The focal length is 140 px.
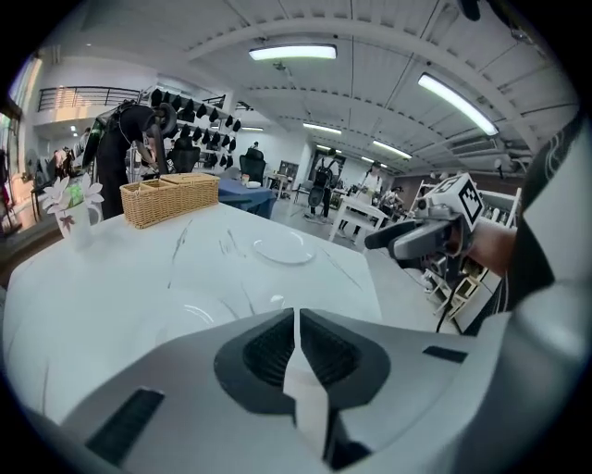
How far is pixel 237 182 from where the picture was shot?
152.5 centimetres

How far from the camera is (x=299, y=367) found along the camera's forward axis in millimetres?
122

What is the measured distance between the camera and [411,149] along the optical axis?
2.935m

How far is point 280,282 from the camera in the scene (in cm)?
23.4

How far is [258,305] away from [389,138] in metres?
4.919

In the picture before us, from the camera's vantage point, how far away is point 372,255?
236.4 centimetres

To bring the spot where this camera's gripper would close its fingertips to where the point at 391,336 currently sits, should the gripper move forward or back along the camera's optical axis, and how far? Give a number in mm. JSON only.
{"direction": "back", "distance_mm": 60}

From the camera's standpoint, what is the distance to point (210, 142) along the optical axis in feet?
7.408

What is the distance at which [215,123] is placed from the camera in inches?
92.40

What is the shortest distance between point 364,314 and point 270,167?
5.123 m

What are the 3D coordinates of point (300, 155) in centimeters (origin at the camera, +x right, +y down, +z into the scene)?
(18.4, -278.0, 427.3)

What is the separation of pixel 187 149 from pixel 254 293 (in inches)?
84.48

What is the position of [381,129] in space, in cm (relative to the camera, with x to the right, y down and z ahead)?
(229.8, -290.2, 276.2)

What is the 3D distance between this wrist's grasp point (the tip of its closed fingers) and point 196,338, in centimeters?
8.1

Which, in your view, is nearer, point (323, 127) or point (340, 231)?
point (340, 231)

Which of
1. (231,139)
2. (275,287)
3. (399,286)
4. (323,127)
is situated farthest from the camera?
(323,127)

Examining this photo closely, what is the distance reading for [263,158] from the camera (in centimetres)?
224.4

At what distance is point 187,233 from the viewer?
280 millimetres

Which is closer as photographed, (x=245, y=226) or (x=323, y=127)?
(x=245, y=226)

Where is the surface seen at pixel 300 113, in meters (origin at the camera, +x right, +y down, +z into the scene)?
(0.168, -3.845, 3.417)

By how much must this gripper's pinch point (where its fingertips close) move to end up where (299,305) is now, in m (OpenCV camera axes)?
(-0.001, 0.050, 0.092)

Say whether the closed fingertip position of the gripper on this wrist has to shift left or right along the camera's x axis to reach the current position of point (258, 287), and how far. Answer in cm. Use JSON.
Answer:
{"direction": "left", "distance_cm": 6.6}

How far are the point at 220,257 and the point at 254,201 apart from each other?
3.759 ft

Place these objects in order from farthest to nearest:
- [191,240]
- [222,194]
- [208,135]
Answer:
[208,135] → [222,194] → [191,240]

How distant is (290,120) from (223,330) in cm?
554.7

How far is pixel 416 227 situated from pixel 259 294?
0.280 metres

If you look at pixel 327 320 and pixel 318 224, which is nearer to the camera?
pixel 327 320
